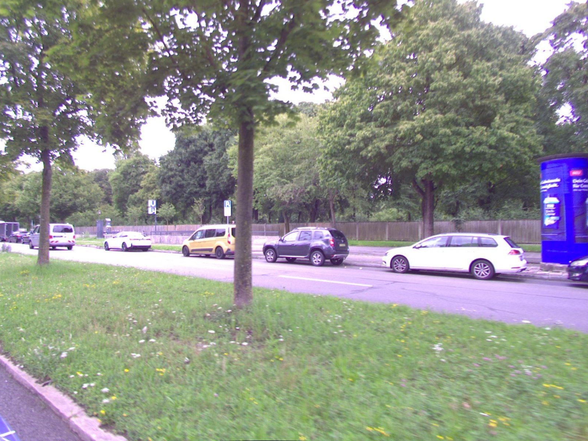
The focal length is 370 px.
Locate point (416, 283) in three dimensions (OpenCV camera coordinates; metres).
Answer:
(3.41, 1.73, 10.54)

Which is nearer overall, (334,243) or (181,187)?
(334,243)

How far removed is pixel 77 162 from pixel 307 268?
31.4ft

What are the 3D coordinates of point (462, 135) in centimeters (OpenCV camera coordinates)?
(758, -374, 1713)

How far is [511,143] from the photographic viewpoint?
53.3 feet

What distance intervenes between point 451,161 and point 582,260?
7.77m

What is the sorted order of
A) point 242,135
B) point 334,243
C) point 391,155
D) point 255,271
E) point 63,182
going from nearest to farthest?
point 242,135
point 255,271
point 334,243
point 391,155
point 63,182

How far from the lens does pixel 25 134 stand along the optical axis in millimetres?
9738

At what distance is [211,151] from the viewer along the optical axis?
2381 inches

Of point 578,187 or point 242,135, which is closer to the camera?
point 242,135

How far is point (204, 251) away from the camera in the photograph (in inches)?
786

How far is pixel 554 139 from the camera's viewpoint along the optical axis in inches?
1251

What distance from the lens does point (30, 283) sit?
7816 mm

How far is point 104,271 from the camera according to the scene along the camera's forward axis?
10.5 meters

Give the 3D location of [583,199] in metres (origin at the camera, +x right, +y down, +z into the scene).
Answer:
(9.76, -0.68, 13.16)

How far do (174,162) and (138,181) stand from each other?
1816cm

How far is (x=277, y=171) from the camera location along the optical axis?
35.0 metres

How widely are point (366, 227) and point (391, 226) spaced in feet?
8.23

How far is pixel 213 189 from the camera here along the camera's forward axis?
2058 inches

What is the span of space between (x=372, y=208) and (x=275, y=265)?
166 ft

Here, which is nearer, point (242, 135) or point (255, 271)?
point (242, 135)

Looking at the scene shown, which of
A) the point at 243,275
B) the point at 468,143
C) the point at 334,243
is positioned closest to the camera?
the point at 243,275

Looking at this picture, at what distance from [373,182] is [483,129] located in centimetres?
1035
